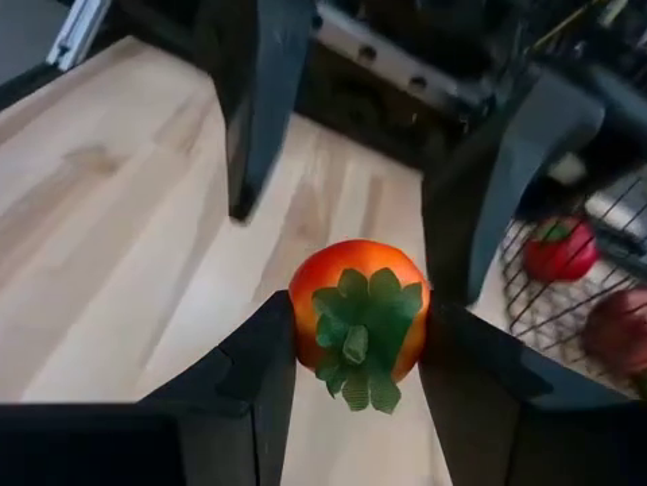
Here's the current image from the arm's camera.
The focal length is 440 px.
the spot at pixel (542, 107) z distance from camera ... 5.1 in.
line length the spot at pixel (542, 107) to the calyx @ (357, 336) ... 3.7 in.
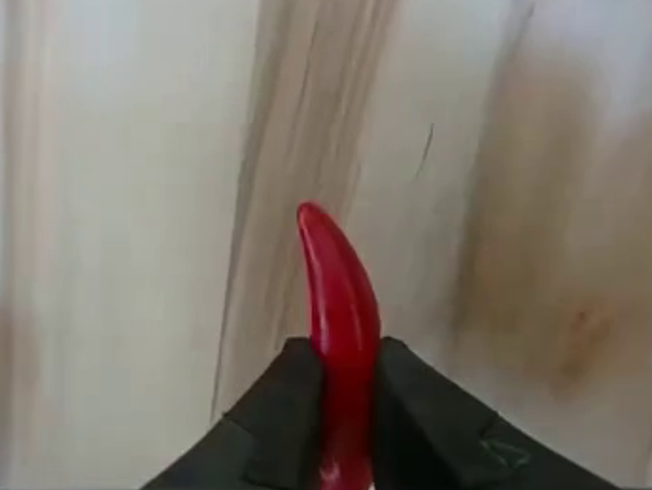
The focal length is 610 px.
the small red chili pepper @ (337, 316) z distance from camera ... 4.0 in.
line length the spot at pixel (579, 250) to the small red chili pepper @ (337, 316) ... 1.8 in.
